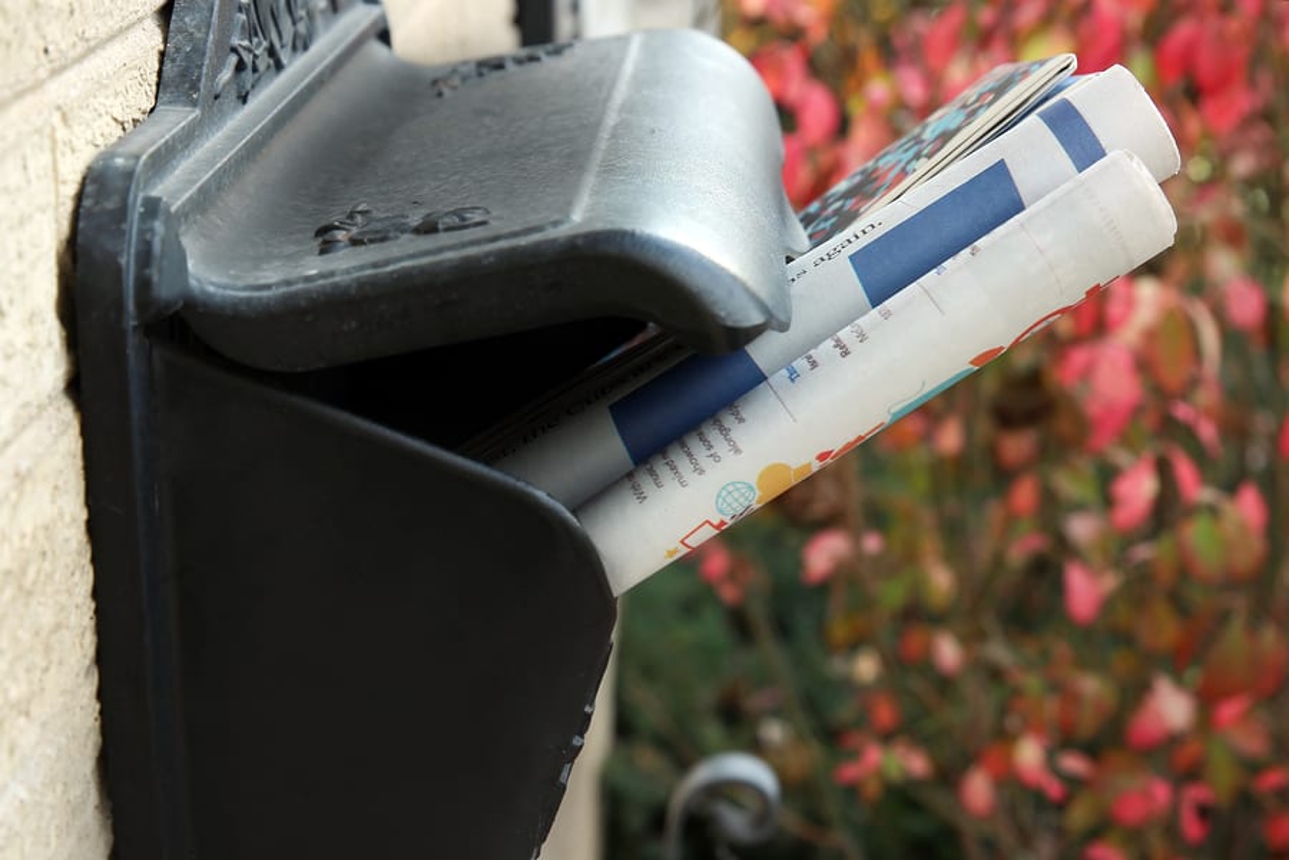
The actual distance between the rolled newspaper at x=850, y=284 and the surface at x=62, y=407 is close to 22.7 centimeters.
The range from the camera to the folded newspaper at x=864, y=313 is 64.8 centimeters.
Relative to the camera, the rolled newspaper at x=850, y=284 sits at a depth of 65.0 centimeters.
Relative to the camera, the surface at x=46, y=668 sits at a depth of 58.6 centimeters.
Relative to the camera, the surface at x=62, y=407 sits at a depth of 58.6 centimeters.
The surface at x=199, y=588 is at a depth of 61.7 centimeters.
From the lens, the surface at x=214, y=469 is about 60.4 centimeters away.
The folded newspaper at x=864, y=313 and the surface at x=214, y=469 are 19.2 centimeters apart.
